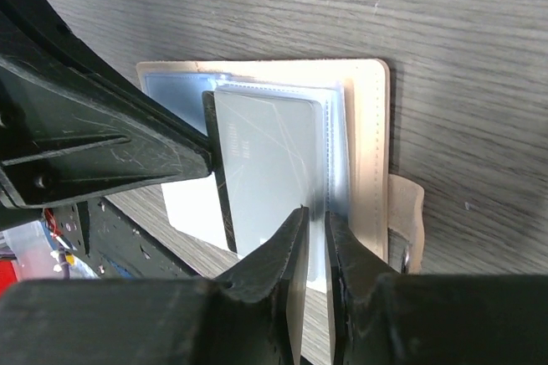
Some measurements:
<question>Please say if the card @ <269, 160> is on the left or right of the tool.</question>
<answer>left</answer>
